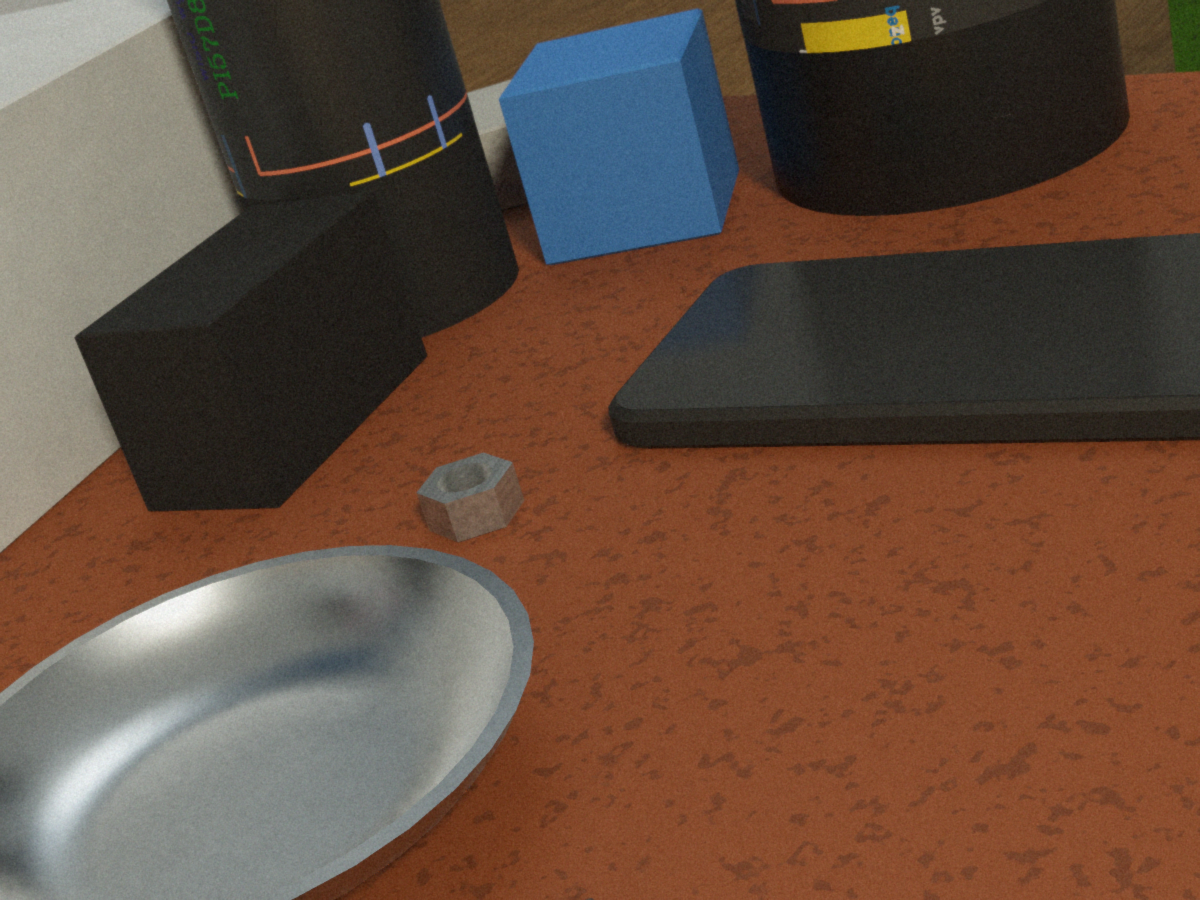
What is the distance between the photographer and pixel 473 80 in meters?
3.714

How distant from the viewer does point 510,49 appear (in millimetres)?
3883

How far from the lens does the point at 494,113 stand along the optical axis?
0.488 meters

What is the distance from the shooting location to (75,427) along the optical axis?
388 millimetres

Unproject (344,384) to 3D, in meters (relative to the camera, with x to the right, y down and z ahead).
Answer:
(-0.054, -0.014, 0.373)

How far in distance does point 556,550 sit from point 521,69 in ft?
0.557

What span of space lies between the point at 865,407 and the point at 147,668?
0.425 feet

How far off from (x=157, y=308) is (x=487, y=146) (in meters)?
0.150

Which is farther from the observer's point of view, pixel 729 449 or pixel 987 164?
pixel 987 164

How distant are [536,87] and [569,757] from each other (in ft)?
0.686

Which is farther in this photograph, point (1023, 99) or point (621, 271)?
point (621, 271)

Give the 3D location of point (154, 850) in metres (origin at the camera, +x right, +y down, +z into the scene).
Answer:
(-0.064, 0.057, 0.251)

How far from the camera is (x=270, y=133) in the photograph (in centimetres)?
39.5

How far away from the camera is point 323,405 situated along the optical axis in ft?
1.200

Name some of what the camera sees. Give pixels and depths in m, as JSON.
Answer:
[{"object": "nut", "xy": [470, 497], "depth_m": 0.315}]

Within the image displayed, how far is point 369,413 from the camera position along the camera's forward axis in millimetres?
381

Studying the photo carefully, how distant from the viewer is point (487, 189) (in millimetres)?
423
